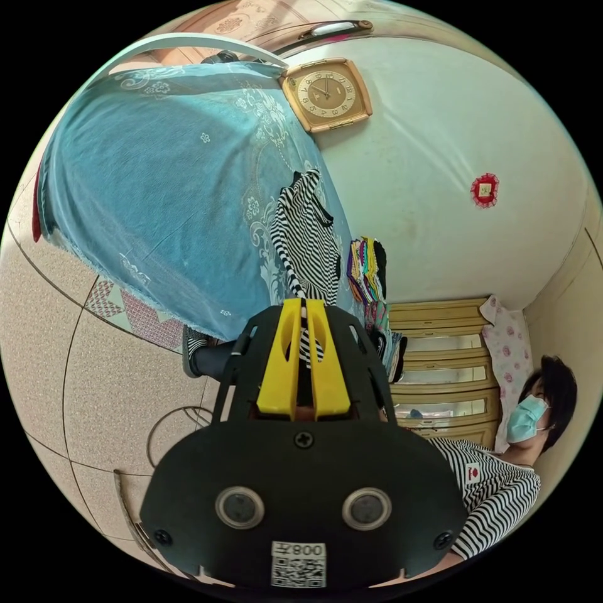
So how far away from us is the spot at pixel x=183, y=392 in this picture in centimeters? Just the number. 71.8
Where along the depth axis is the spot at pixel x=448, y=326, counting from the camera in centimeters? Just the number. 177.6
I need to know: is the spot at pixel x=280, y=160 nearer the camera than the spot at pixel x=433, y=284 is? yes
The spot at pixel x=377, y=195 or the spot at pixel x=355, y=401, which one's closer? spot at pixel x=355, y=401
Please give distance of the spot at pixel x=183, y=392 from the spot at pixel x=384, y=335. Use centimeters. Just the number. 146.9
